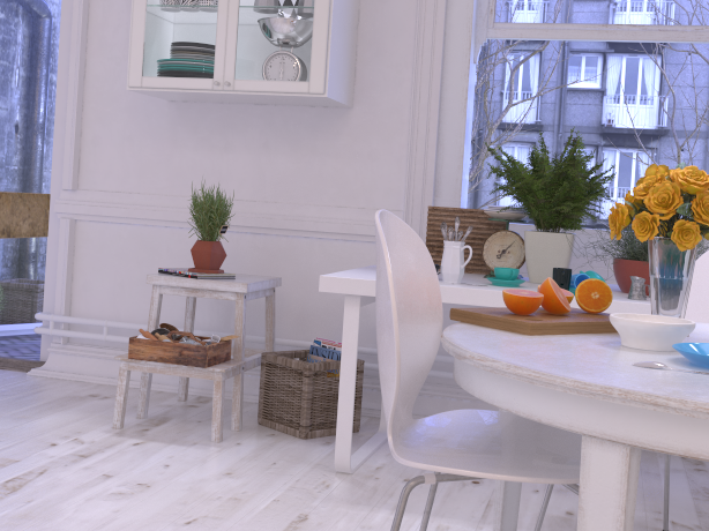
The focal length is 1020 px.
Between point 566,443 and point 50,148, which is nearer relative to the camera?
point 566,443

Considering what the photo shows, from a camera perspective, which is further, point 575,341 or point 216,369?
point 216,369

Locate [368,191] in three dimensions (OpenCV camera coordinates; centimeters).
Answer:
(6, -30, 415)

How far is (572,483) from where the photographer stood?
161 centimetres

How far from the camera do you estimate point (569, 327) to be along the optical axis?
1959 mm

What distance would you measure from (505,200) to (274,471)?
14.7 feet

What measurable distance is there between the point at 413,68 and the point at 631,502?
2.87m

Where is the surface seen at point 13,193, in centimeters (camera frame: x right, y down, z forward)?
(-33, -7, 99)

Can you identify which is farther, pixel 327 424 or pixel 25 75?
pixel 25 75

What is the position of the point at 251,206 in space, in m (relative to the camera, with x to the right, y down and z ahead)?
(-0.43, -0.25, 4.28)

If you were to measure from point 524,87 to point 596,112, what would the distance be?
1.74 ft

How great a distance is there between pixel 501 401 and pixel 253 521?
4.32 feet

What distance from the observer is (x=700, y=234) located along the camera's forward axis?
1.96 meters

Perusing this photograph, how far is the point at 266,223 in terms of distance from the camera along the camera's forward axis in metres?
4.24

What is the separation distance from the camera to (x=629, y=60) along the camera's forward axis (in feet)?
23.3

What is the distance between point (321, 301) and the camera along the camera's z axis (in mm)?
4225

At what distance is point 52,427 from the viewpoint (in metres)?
3.57

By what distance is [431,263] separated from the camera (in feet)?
6.71

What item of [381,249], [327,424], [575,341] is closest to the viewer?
[381,249]

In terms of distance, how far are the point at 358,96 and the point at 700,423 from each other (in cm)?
297

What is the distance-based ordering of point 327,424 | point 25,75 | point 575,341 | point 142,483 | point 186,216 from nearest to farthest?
point 575,341
point 142,483
point 327,424
point 186,216
point 25,75

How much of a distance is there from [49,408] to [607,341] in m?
2.59

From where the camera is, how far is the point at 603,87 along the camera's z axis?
23.4 feet
